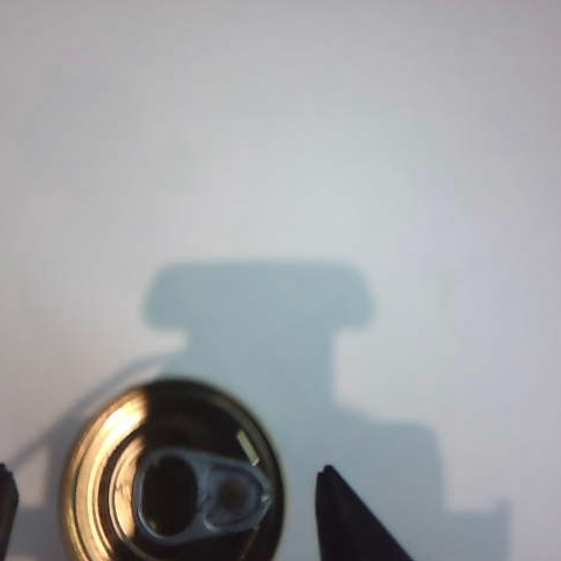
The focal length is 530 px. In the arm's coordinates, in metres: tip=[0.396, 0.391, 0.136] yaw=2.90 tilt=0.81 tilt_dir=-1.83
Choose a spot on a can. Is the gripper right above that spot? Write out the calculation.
Can: pixel (173, 476)
Going straight down, the gripper lands at: (184, 461)
Offset right in the image ~ -0.003 m
Offset up in the image ~ -0.004 m
Image right, in the arm's axes = (cos(yaw), sin(yaw)) = (cos(2.90), sin(2.90)) = (-0.971, 0.239)
Image up, in the arm's axes = (-sin(yaw), cos(yaw)) = (-0.239, -0.971)
Move = offset right * image right + offset up * image up = -0.003 * (-0.971, 0.239) + (-0.004) * (-0.239, -0.971) = (0.004, 0.003) m
New position = tip + move = (0.396, 0.391) + (0.004, 0.003) = (0.400, 0.394) m
Length of the move = sqrt(0.004**2 + 0.003**2) = 0.005 m
Lined up (within 0.02 m)? 0.005 < 0.02, so yes
